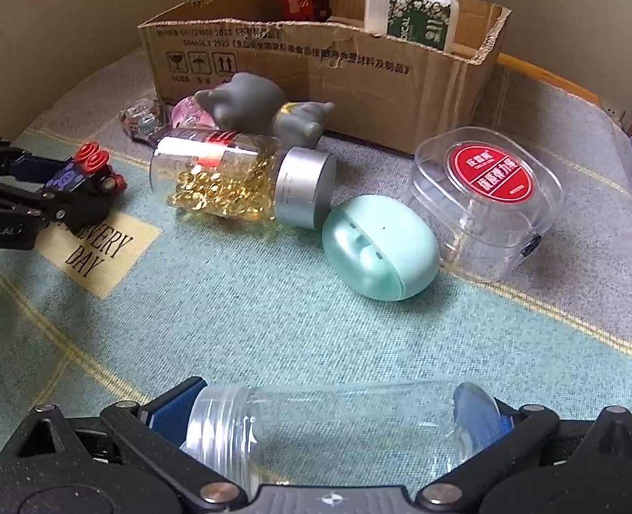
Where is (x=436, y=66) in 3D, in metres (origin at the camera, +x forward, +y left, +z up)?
(0.174, -0.062, 0.102)

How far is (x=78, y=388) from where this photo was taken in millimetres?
147

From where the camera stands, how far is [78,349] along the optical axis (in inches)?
6.27

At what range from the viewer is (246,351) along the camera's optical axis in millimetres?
159

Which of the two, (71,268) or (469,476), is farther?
(71,268)

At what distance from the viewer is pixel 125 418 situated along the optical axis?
0.078m

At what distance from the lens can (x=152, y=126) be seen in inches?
10.22

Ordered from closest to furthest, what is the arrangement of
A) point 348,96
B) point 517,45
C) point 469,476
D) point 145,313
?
point 469,476 < point 145,313 < point 348,96 < point 517,45

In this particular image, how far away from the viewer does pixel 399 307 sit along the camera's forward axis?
0.171m

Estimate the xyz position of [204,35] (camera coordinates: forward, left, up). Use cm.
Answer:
(22.1, 7.7, 15.4)

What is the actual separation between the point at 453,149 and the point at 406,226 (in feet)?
0.170

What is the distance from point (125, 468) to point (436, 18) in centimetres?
36.3

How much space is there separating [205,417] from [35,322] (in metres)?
0.141

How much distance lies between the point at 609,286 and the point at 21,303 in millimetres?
355

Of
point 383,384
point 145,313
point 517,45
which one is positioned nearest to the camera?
point 383,384

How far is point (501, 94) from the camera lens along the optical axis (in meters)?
0.306

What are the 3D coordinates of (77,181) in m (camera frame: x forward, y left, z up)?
(0.196, 0.146, 0.050)

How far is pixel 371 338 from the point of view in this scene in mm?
162

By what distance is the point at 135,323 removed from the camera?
0.168m

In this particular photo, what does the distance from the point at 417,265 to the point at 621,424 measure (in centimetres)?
10.9

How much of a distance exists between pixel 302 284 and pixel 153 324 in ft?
0.246

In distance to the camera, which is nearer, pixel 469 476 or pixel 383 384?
pixel 469 476
